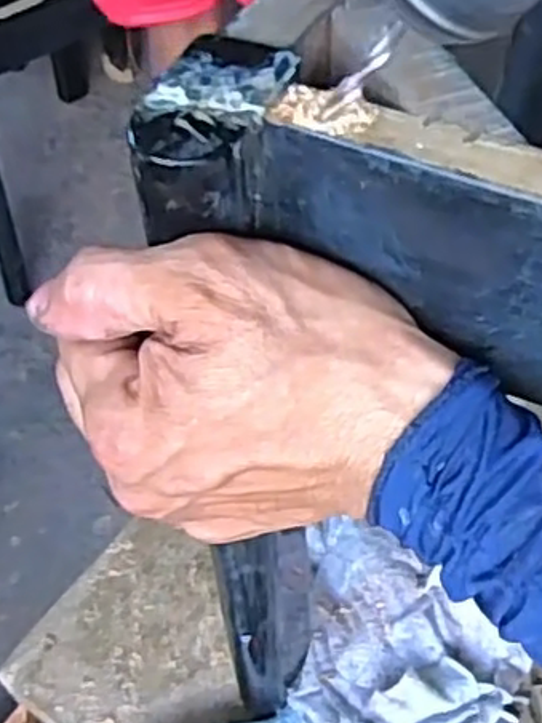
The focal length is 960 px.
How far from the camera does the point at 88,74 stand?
1793 mm

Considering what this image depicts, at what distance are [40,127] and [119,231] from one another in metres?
0.272

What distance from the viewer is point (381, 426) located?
25.4 centimetres

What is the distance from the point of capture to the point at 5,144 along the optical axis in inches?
66.97

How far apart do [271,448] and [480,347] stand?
67mm

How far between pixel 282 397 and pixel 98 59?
167.5 centimetres

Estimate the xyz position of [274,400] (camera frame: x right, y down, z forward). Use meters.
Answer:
(0.001, 0.011, 0.251)

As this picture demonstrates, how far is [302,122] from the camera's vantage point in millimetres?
256

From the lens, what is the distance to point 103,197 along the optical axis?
1.651m

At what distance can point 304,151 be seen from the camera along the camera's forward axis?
258mm

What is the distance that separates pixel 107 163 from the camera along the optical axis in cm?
170.2

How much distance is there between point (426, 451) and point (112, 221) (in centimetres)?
142.5

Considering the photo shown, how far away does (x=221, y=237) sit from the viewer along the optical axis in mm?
259

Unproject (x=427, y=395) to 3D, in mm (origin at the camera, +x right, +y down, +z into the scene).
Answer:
(42, 10, 255)

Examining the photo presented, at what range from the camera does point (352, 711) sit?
1.840ft

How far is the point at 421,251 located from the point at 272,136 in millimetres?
50

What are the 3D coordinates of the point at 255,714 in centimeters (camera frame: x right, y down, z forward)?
(-1.0, 21.7, 56.7)

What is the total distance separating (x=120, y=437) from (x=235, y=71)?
10.4 centimetres
